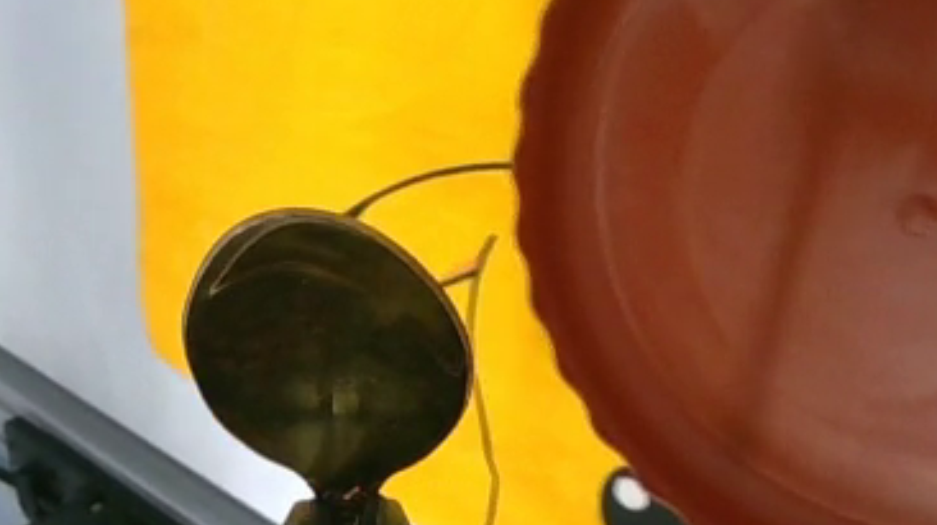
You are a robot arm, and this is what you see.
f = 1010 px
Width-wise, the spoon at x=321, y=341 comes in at 38 millimetres.
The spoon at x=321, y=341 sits 126 millimetres from the camera.
